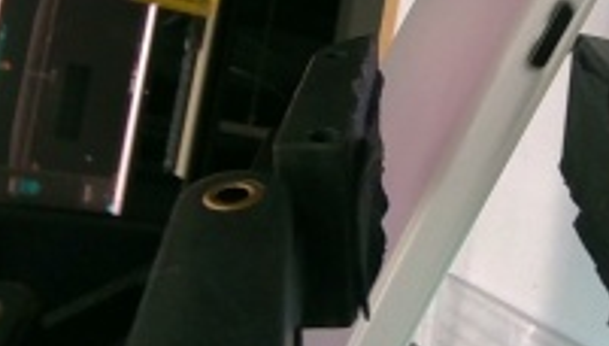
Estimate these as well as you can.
Prompt: Is the spot at <259, 198> set back farther from the camera than the spot at <74, 95>? True or false?
Response: False.

Prompt: Find the distance between the spot at <149, 107> and the camera. Answer in a sentence.
Response: I'd say 165.1 centimeters.

Prompt: distance camera the spot at <540, 180>
Tell me briefly.
Response: Looks like 27.2 centimeters.

Prompt: Which is the more faraway one, the spot at <146, 138> or the spot at <580, 262>? Tell me briefly.
Response: The spot at <146, 138>, I'd say.

Prompt: Measure the spot at <259, 198> to the spot at <580, 262>, straight line. Answer in a sentence.
Response: I get 19.6 centimeters.

Prompt: What depth would a depth sensor at the camera report for the spot at <549, 192>? Answer in a sentence.
Response: Its depth is about 26.5 centimeters.

